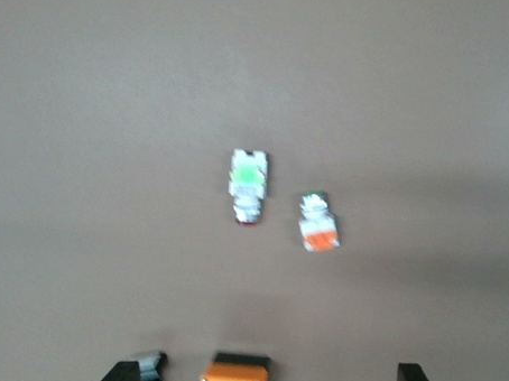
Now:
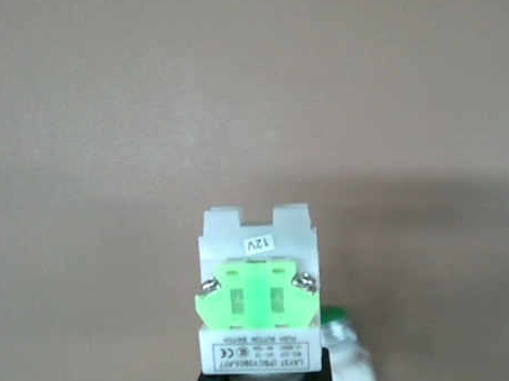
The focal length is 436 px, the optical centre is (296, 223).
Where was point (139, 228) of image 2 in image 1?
[211, 145]
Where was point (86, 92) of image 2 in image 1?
[185, 69]
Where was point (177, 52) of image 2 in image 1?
[235, 49]
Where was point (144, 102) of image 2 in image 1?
[216, 76]
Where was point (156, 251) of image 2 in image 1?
[220, 159]
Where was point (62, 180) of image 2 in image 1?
[170, 118]
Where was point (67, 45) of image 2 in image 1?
[176, 43]
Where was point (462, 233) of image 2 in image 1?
[386, 153]
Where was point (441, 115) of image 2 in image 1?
[376, 88]
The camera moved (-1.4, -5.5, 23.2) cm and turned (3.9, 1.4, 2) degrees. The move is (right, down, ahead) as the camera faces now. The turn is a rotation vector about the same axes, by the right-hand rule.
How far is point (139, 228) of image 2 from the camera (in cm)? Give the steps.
Same point in image 1: (211, 145)
Lens distortion: small
With the camera's turn undone = (211, 145) rotated by (-3.9, -1.4, -2) degrees = (199, 178)
Parallax in x = 199 - 139 = 60 px
Pixels from centre = 199 - 296 = -97 px
Depth = (focal length · move right - pixels from centre · move ahead) / parallax = (436 · (-1.4) - (-97) · 23.2) / 60 = (-610.4 - (-2250.4)) / 60 = 1640 / 60 = 27.3 cm
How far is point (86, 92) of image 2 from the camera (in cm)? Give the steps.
Same point in image 1: (185, 69)
Lens distortion: small
With the camera's turn undone = (185, 69) rotated by (-3.9, -1.4, -2) degrees = (171, 105)
Parallax in x = 171 - 86 = 85 px
Pixels from centre = 171 - 296 = -125 px
Depth = (focal length · move right - pixels from centre · move ahead) / parallax = (436 · (-1.4) - (-125) · 23.2) / 85 = (-610.4 - (-2900)) / 85 = 2289.6 / 85 = 26.9 cm
